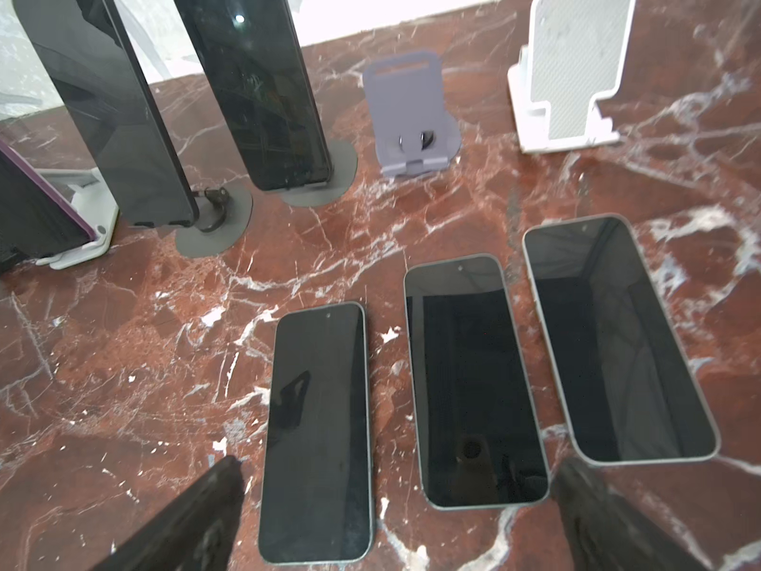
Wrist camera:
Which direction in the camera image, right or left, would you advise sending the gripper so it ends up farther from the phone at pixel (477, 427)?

left

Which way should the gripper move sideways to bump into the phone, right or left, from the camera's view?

right

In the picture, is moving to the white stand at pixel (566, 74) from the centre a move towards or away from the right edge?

towards

